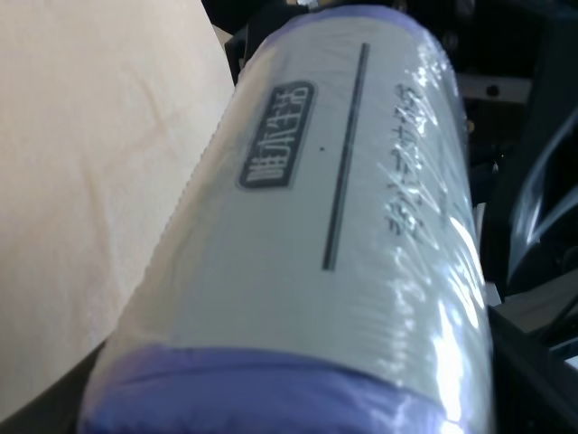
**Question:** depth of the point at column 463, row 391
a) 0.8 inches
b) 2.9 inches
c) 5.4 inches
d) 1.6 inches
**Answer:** b)

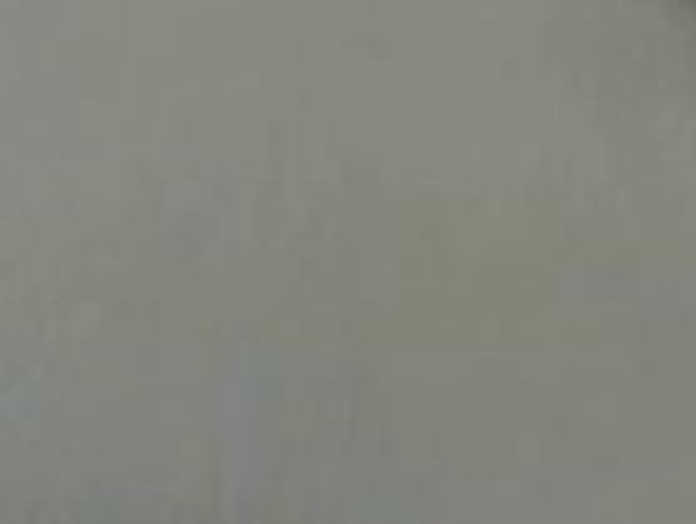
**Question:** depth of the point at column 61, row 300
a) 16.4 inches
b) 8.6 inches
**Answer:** a)

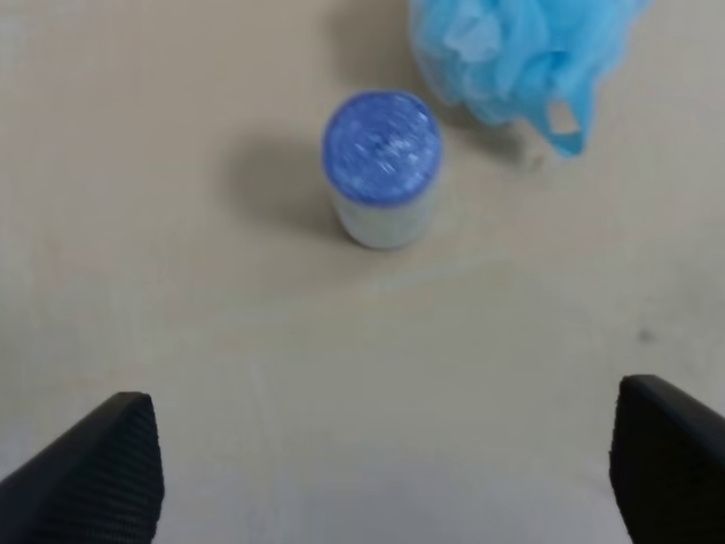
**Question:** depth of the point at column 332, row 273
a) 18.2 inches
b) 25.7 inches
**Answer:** a)

